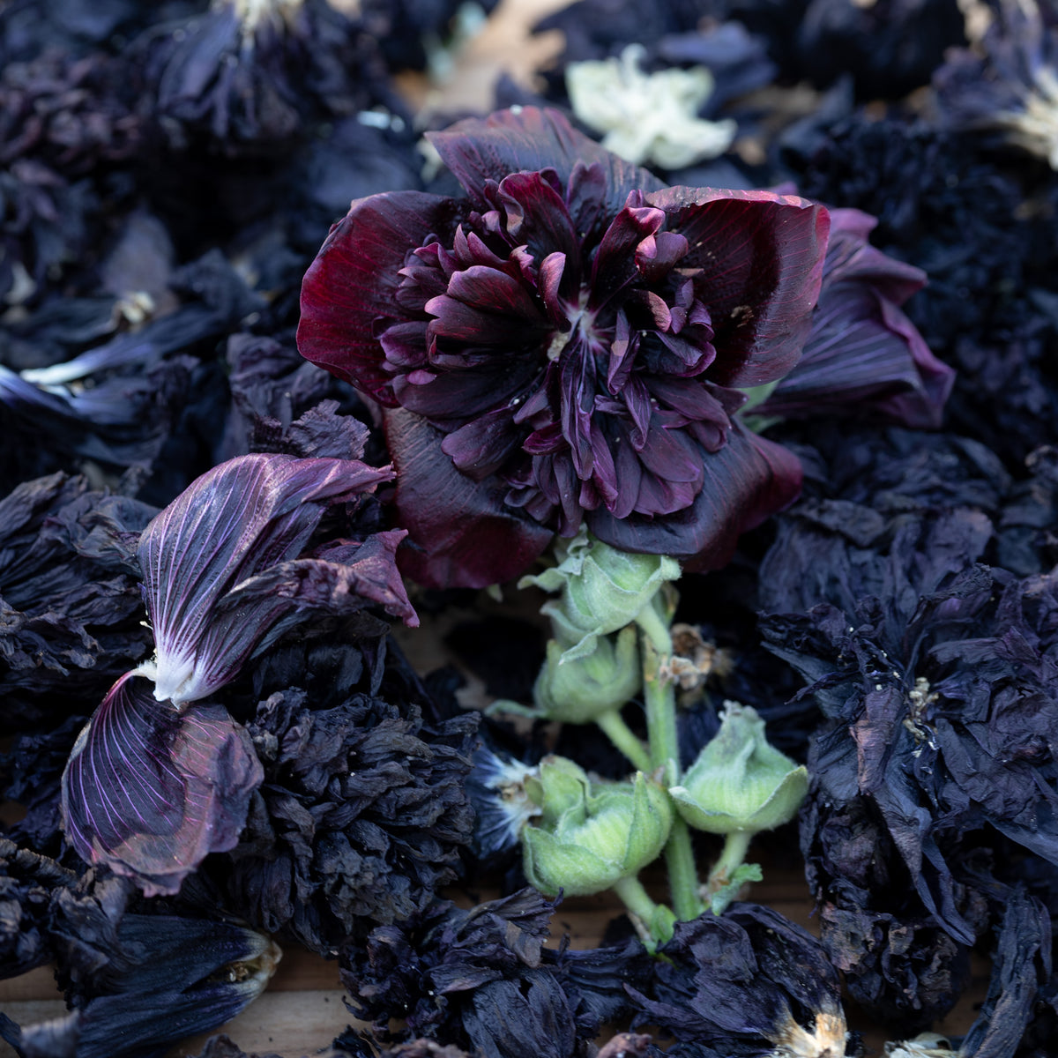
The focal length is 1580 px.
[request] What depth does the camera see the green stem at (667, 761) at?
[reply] 10.5 in
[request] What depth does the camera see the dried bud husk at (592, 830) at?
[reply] 10.1 in
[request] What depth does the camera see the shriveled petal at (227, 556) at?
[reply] 9.5 in
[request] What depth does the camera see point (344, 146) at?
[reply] 13.2 in
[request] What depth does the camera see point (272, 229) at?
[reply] 13.3 in
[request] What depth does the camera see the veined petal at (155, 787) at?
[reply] 9.4 in
